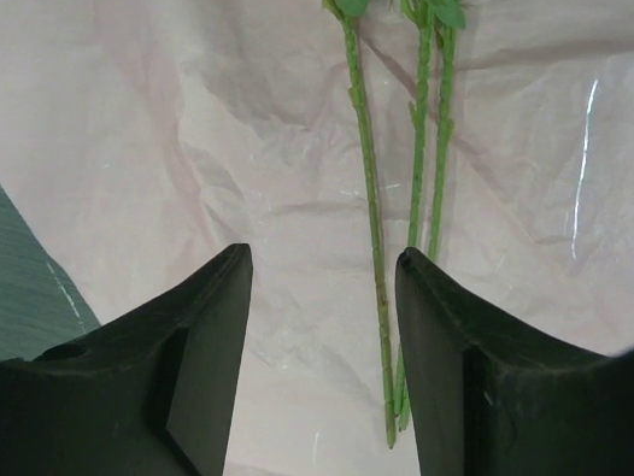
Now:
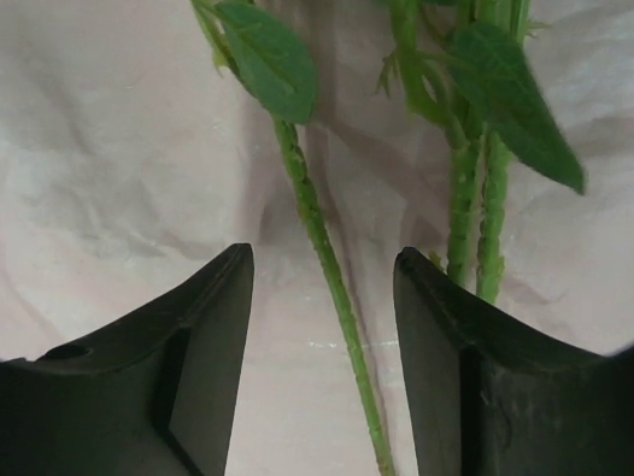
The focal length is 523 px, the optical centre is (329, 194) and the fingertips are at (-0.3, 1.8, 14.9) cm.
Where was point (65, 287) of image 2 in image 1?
[208, 139]
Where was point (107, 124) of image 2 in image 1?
[257, 47]
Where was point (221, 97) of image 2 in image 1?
[319, 33]
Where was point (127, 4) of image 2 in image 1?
out of view
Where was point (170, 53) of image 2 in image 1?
[297, 11]
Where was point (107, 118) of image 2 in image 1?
[258, 44]
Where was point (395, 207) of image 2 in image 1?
[399, 91]
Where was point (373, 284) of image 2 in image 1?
[384, 143]
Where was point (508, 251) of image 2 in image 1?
[456, 120]
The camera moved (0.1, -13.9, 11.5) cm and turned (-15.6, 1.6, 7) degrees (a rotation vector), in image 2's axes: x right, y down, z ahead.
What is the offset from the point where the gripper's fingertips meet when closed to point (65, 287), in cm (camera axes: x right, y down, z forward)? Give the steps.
Same point in image 1: (208, 139)
Lens distortion: small
With the camera's turn undone = (208, 139) rotated by (15.6, -1.6, -7) degrees = (169, 4)
Disparity in y = 4 − 287 = -283 px
Pixels from centre = 4 − 194 = -190 px
Depth = (focal length × move down − pixels from centre × move ahead) / disparity = (523 × (-13.9) − (-190) × 11.5) / (-283) = (-7269.7 − (-2185)) / (-283) = -5084.7 / (-283) = 18.0 cm
Right of the camera = (x − centre x) × depth / focal length = (65 − 329) × 18.0 / 523 = -9.1 cm
Down from the camera = (y − centre y) × depth / focal length = (287 − 194) × 18.0 / 523 = 3.2 cm
Offset = (right, down, depth) − fingertips = (-9.1, 3.2, 18.0) − (-0.3, 1.8, 14.9) = (-8.8, 1.4, 3.1) cm
Between the fingers? no
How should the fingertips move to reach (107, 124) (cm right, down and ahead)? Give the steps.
Same point in image 1: (257, 47)
Lens distortion: small
With the camera's turn undone = (257, 47) rotated by (15.6, -1.6, -7) degrees = (203, -112)
Disparity in y = -112 − 124 = -236 px
Pixels from centre = -112 − 194 = -306 px
Depth = (focal length × move down − pixels from centre × move ahead) / disparity = (523 × (-13.9) − (-306) × 11.5) / (-236) = (-7269.7 − (-3519)) / (-236) = -3750.7 / (-236) = 15.9 cm
Right of the camera = (x − centre x) × depth / focal length = (107 − 329) × 15.9 / 523 = -6.7 cm
Down from the camera = (y − centre y) × depth / focal length = (124 − 194) × 15.9 / 523 = -2.1 cm
Offset = (right, down, depth) − fingertips = (-6.7, -2.1, 15.9) − (-0.3, 1.8, 14.9) = (-6.4, -3.9, 1.0) cm
Between the fingers? no
